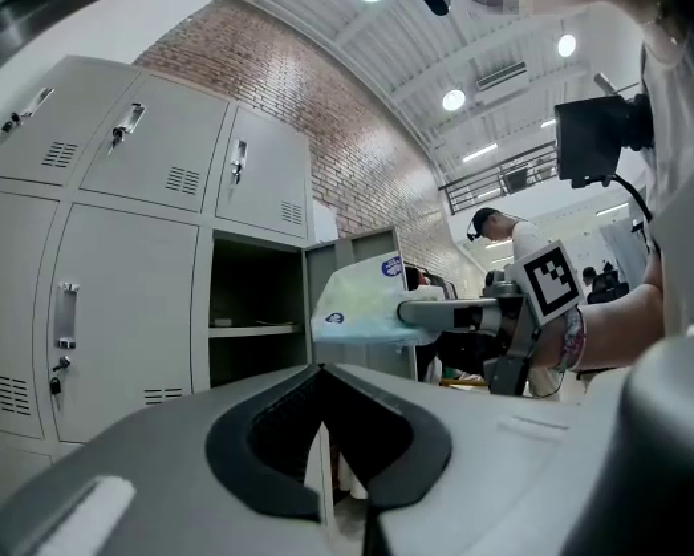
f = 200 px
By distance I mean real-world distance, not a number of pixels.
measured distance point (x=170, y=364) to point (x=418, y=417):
39.1 cm
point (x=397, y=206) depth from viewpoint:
232.3 cm
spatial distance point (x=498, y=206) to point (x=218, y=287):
564.1 cm
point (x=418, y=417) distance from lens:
5.9 cm
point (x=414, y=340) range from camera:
21.5 cm
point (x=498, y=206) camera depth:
413.0 cm
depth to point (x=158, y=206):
27.2 cm
